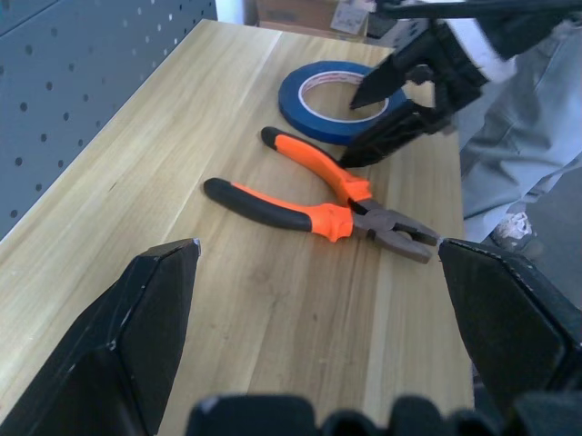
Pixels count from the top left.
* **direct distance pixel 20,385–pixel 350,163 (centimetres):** 24
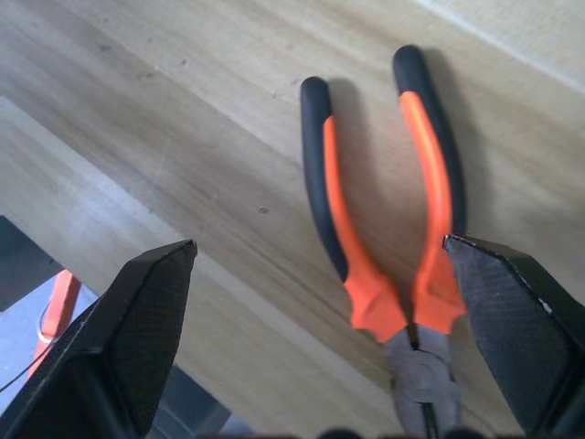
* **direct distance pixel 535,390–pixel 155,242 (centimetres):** 15
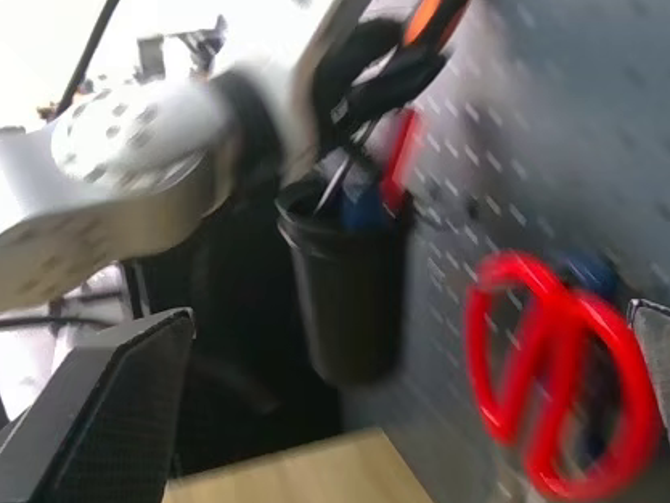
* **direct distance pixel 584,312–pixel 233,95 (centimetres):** 16
